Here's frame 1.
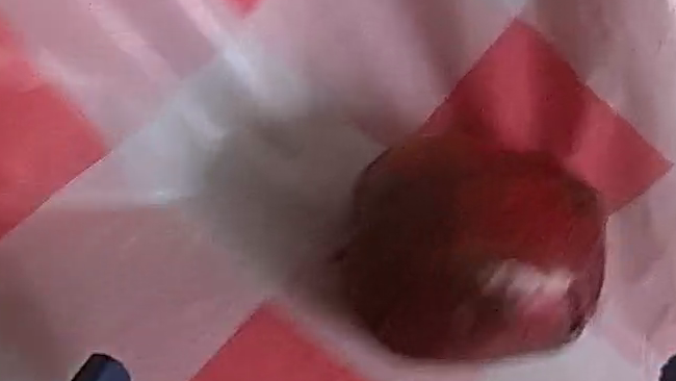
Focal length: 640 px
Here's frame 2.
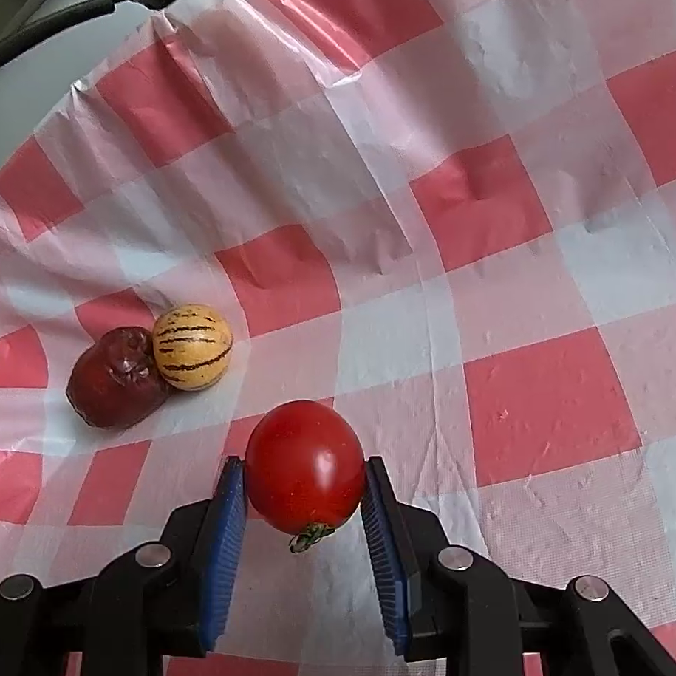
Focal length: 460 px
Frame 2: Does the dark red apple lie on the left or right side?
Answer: Left.
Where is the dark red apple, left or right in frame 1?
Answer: Right.
